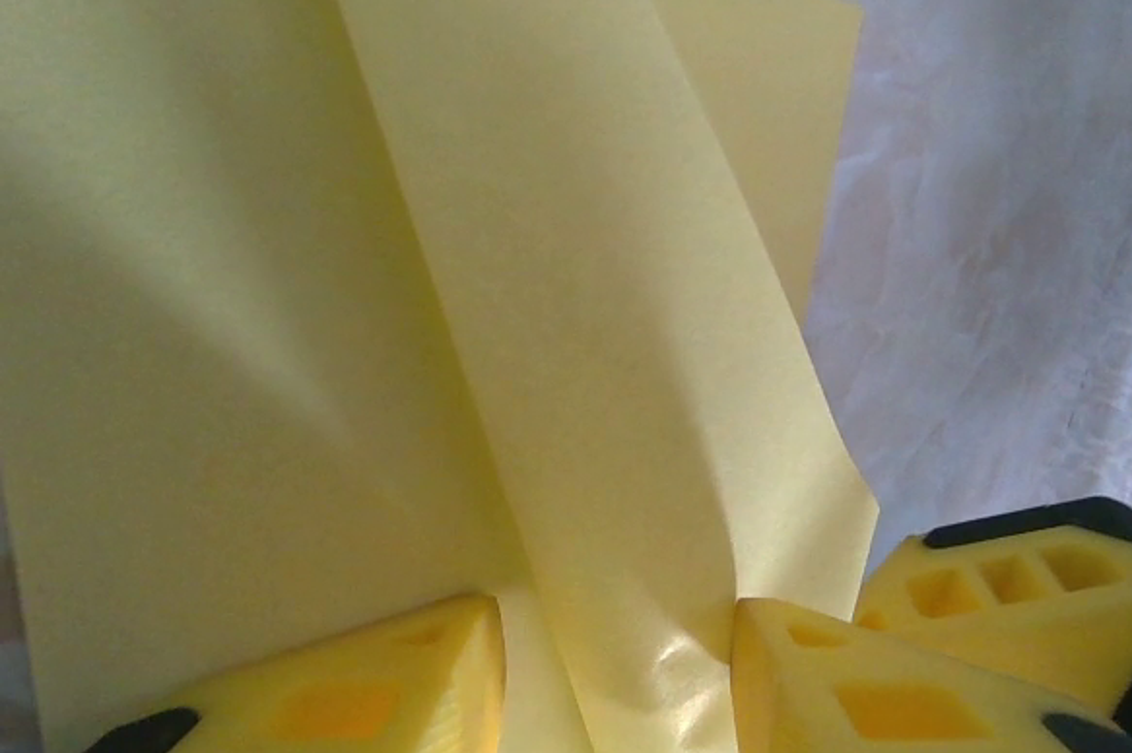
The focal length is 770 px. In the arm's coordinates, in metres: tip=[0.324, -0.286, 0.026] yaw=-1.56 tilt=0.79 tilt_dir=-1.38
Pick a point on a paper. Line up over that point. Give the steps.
Paper: at (253, 466)
Spot straight below the gripper: (612, 632)
Offset right in the picture ~ -0.035 m
Offset up in the picture ~ 0.031 m
Picture right, in the arm's axes = (cos(yaw), sin(yaw)) = (cos(-1.56), sin(-1.56)) = (0.011, -1.000)
Picture up, in the arm's axes = (-sin(yaw), cos(yaw)) = (1.000, 0.011)
Move = offset right * picture right + offset up * picture up = -0.035 * (0.011, -1.000) + 0.031 * (1.000, 0.011) = (0.031, 0.035) m
Goal = tip + move = (0.324, -0.286) + (0.031, 0.035) = (0.355, -0.251) m
Distance to move = sqrt(0.031**2 + 0.035**2) = 0.047 m
Already lined up (within 0.02 m)? 0.047 >= 0.02, so no
